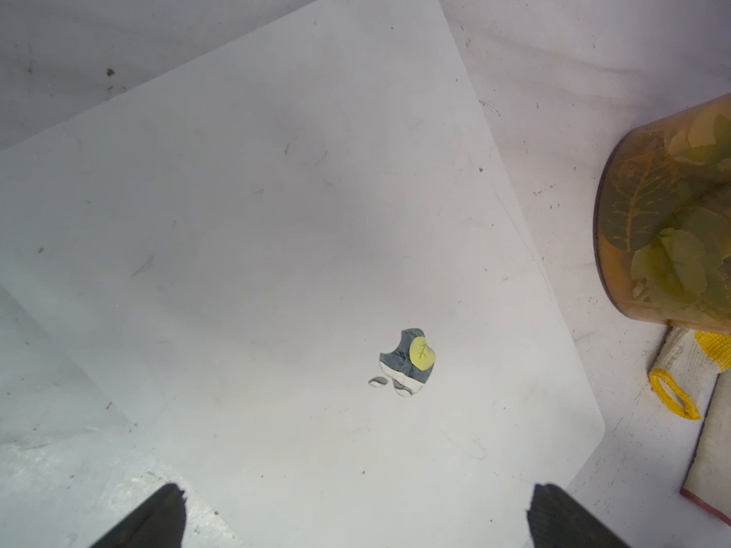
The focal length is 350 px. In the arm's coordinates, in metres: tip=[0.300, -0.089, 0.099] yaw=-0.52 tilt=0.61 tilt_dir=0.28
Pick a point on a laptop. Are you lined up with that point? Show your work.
Laptop: pixel (278, 242)
Going straight down, the gripper lands at: (295, 417)
Gap right in the image ≈ -0.007 m
Gap up in the image ≈ 0.074 m
Image right, in the arm's axes = (cos(yaw), sin(yaw)) = (cos(-0.52), sin(-0.52)) = (0.868, -0.497)
Image up, in the arm's axes = (-sin(yaw), cos(yaw)) = (0.497, 0.868)
Move = gap right × image right + gap up × image up = -0.007 × (0.868, -0.497) + 0.074 × (0.497, 0.868) = (0.031, 0.068) m
Target = tip + move = (0.300, -0.089) + (0.031, 0.068) = (0.331, -0.021) m
Distance to move = √(0.031² + 0.068²) = 0.075 m
Lined up (within 0.02 m)? 0.075 ≥ 0.02, so no
